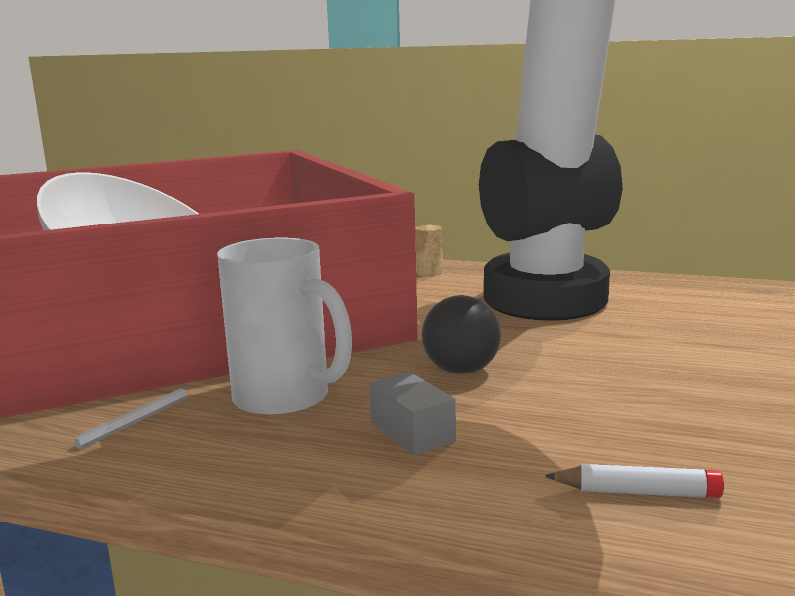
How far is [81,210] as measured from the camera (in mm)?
732

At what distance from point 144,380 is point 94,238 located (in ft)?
0.352

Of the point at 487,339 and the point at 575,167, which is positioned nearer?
the point at 487,339

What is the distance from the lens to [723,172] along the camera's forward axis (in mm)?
1025

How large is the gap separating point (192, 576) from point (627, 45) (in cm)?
122.4

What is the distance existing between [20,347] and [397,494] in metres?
0.275

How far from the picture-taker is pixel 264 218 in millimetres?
573

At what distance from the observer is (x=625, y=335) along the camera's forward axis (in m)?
0.650

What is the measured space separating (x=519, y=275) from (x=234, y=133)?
690 mm

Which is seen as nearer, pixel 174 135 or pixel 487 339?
pixel 487 339

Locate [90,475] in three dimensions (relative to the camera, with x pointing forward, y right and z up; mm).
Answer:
(462, -176, -102)

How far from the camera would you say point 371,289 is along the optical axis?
0.623 metres

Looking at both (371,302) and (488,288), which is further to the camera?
(488,288)

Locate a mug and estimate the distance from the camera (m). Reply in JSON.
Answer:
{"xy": [279, 325], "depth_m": 0.513}

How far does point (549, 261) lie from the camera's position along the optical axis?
692mm

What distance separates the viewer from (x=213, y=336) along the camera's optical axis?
58.2cm

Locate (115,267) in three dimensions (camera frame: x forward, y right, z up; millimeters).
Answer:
(541, -189, 20)

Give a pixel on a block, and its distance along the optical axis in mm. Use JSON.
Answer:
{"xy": [412, 412], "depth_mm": 465}

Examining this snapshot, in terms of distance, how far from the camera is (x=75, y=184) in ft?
2.380
